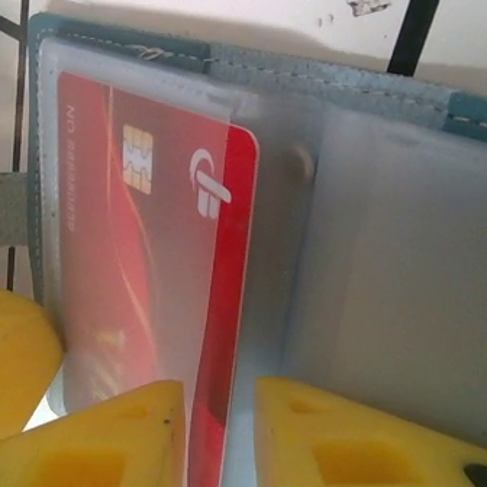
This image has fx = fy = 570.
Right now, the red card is 1.6 inches from the gripper tips.
